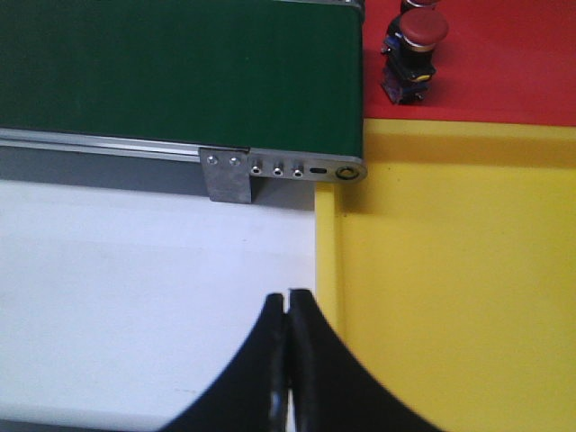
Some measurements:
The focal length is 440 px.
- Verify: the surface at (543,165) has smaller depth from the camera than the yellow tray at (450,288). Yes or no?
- No
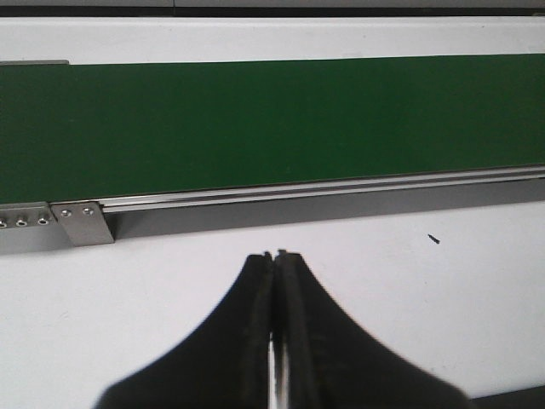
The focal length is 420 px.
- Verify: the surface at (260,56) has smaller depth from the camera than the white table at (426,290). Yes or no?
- No
